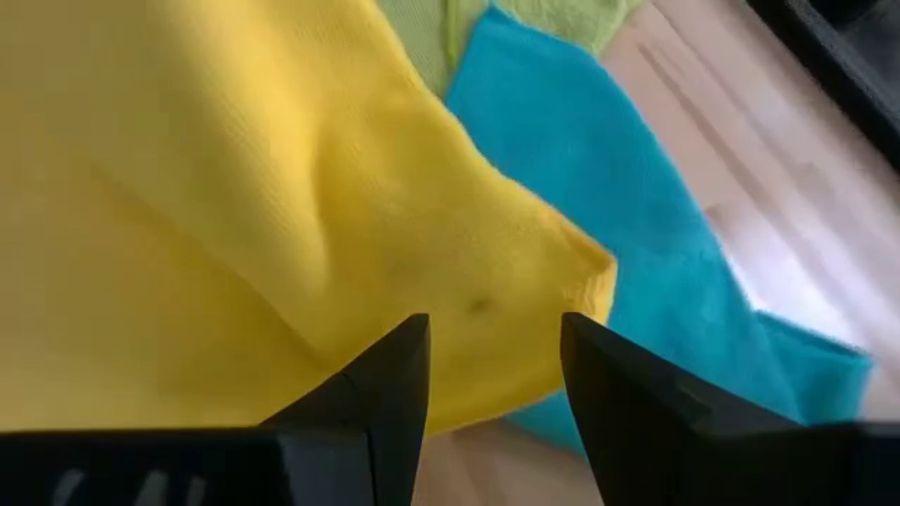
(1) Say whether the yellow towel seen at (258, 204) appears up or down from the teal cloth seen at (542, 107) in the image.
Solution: down
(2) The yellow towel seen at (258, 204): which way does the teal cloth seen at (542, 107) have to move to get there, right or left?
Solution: left
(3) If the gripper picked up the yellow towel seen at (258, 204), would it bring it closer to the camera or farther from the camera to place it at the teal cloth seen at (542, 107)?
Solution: farther
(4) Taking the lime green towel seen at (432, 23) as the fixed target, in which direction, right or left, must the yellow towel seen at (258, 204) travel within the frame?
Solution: right
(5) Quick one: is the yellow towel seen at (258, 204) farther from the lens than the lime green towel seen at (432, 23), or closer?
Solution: closer
